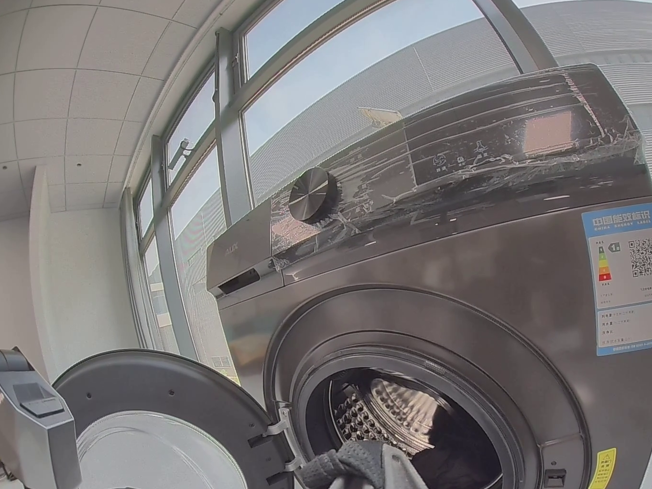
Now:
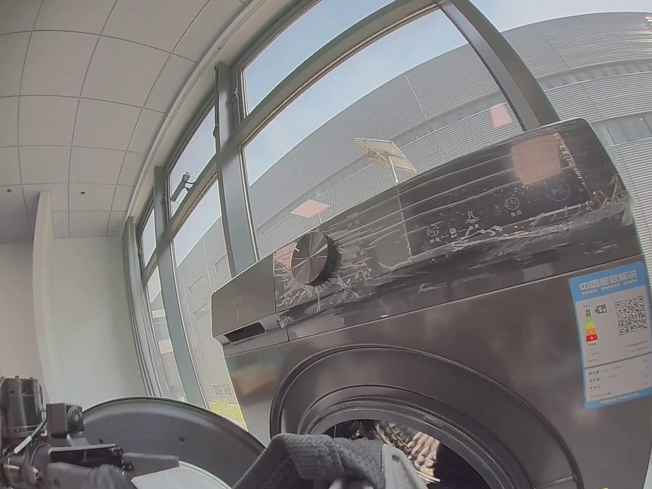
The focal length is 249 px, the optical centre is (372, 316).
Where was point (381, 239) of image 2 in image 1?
[384, 171]
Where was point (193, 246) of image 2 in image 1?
[192, 217]
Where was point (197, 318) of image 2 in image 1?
[194, 286]
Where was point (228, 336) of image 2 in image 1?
[222, 287]
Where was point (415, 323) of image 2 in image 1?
[418, 258]
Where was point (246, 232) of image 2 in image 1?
[246, 202]
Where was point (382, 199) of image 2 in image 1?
[387, 133]
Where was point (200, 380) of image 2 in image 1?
[199, 353]
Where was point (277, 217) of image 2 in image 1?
[276, 182]
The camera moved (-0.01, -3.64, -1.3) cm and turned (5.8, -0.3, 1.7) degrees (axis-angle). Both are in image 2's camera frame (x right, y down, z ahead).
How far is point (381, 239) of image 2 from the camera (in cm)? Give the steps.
Match in image 1: (384, 171)
Lens distortion: too large to triangulate
Estimated depth ≈ 22.8 cm
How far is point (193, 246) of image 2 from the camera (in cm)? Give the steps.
Match in image 1: (192, 217)
Lens distortion: too large to triangulate
Estimated depth ≈ 178.9 cm
